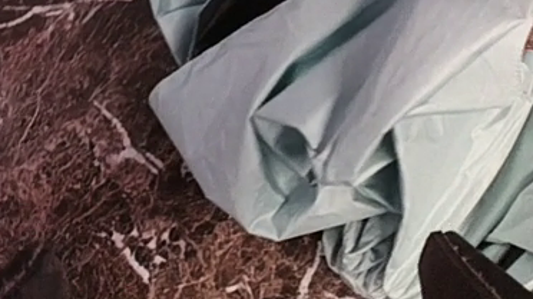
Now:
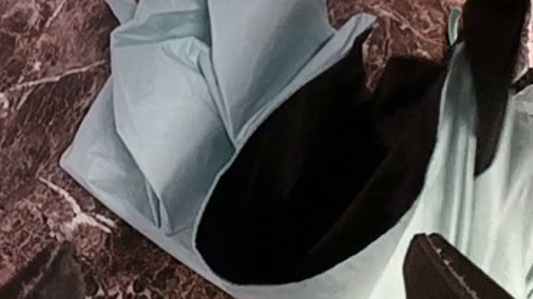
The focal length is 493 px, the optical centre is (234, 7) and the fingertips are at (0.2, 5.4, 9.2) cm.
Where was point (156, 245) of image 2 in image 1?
[204, 196]
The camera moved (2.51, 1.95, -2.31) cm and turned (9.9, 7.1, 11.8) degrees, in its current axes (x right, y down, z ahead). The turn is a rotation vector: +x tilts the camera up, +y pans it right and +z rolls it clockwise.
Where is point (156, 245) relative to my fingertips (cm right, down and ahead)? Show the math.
In image 1: (204, 196)
Lens distortion: too large to triangulate
Estimated depth ≈ 28.7 cm
Right of the camera ≈ -5.0 cm
Down from the camera ≈ 15.2 cm
Offset = (right, down, depth) − fingertips = (-5.0, 15.2, 28.7) − (0.2, 5.4, 9.2) = (-5.2, 9.8, 19.5) cm
Between the fingers? no
